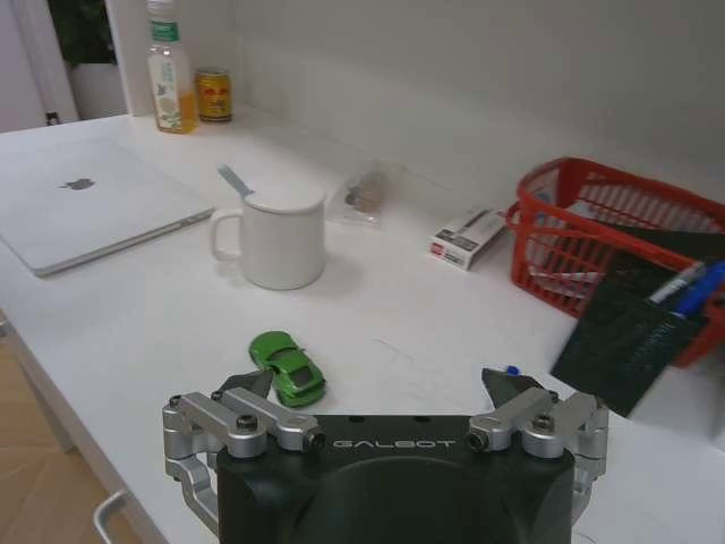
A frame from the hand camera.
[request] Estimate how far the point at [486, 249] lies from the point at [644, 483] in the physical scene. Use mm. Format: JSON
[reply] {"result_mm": 308}
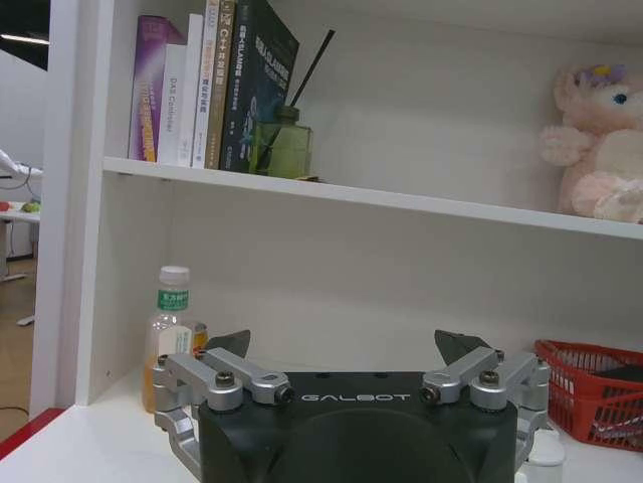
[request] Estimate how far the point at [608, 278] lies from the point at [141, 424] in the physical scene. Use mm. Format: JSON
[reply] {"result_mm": 843}
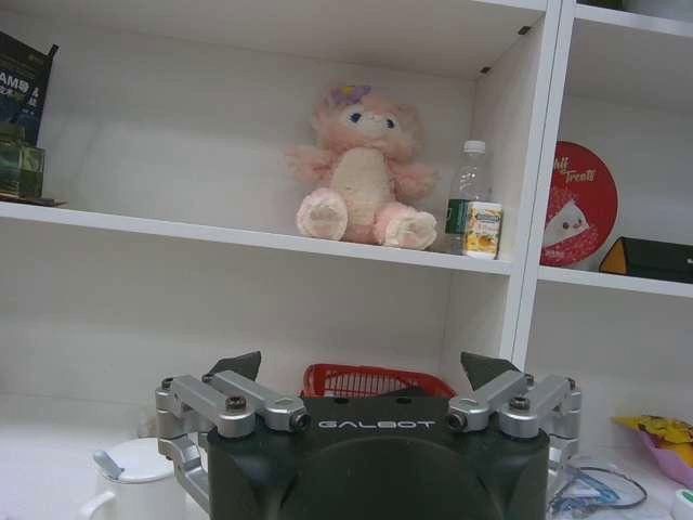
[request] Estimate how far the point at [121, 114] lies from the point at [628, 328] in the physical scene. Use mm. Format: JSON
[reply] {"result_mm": 1047}
